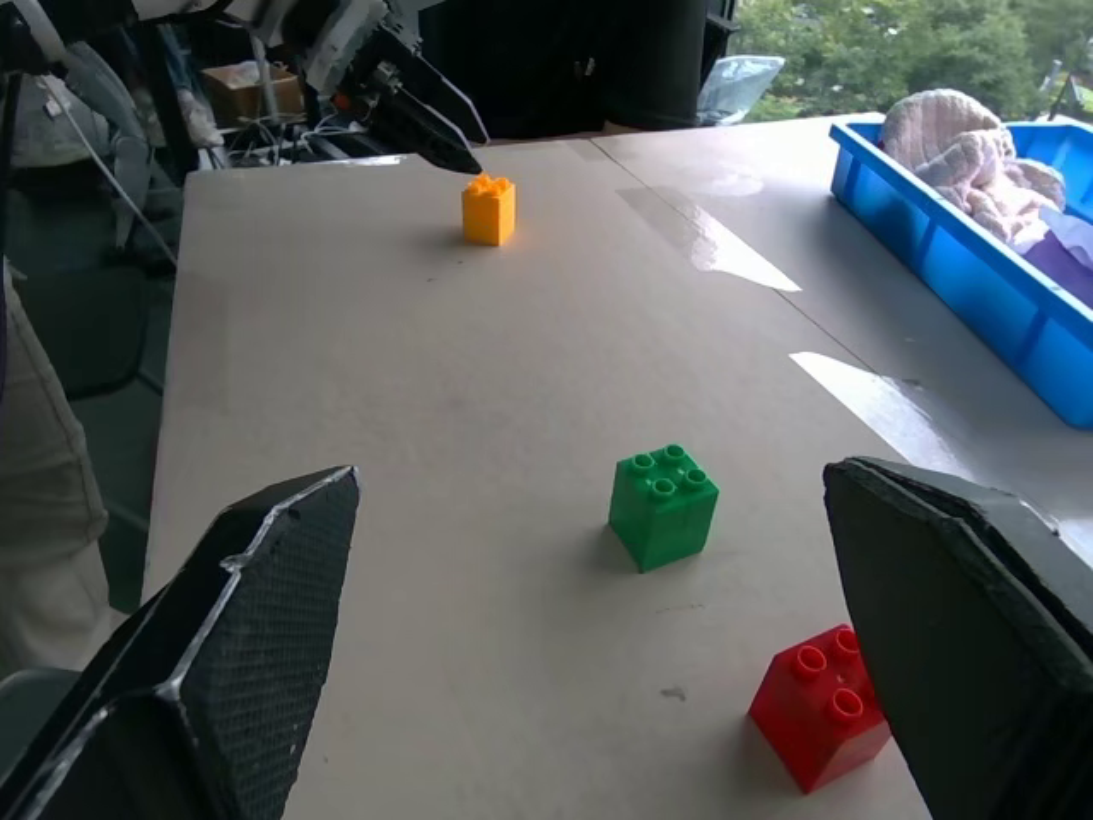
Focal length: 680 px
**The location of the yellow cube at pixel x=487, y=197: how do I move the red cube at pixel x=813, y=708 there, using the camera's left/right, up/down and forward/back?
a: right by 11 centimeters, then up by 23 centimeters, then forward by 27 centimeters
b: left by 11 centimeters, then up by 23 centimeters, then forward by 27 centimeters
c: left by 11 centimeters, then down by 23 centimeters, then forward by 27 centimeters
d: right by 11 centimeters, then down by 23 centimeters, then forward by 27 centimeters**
b

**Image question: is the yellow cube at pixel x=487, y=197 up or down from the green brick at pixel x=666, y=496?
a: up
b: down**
a

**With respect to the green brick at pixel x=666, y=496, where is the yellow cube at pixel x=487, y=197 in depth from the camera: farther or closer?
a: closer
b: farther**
b

